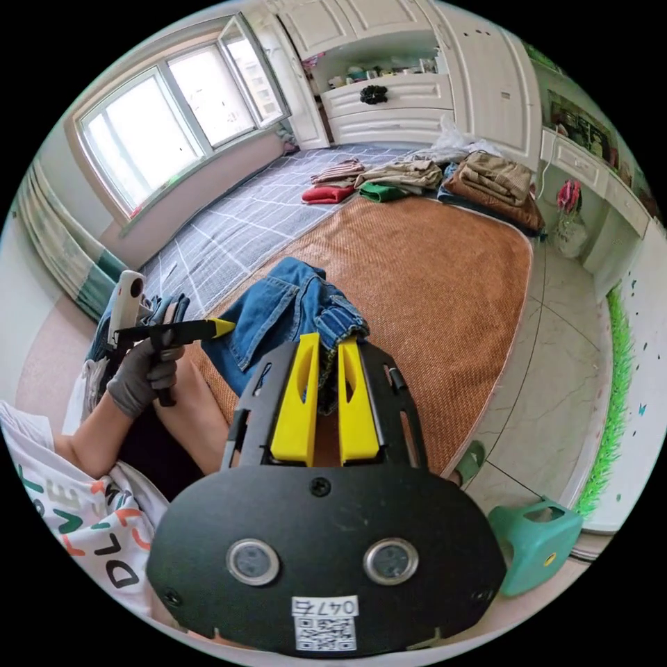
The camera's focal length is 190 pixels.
The depth of the spot at pixel (480, 290) is 35.3 centimetres.
Seen from the camera, the spot at pixel (218, 206) lies at a depth of 128.0 centimetres.
The camera's distance to the spot at pixel (315, 256) comes out to 54.6 centimetres.
Relative to the camera, the spot at pixel (417, 367) sits at a depth of 31.3 centimetres.
Of the two, the spot at pixel (433, 437) and the spot at pixel (278, 203), the farther is the spot at pixel (278, 203).
As the crow flies, the spot at pixel (315, 256) to the spot at pixel (480, 290) is 44.8 centimetres.
The spot at pixel (196, 401) appears at a camera distance of 31.9 centimetres.
The actual distance between the spot at pixel (278, 203) and the spot at pixel (417, 367) is close to 104.9 centimetres.
